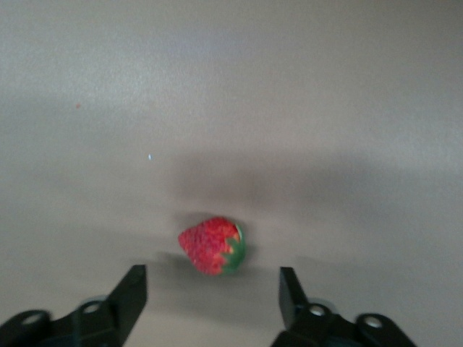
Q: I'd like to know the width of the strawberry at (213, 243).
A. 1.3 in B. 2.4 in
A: A
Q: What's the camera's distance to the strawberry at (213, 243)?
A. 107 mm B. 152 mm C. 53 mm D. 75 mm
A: B
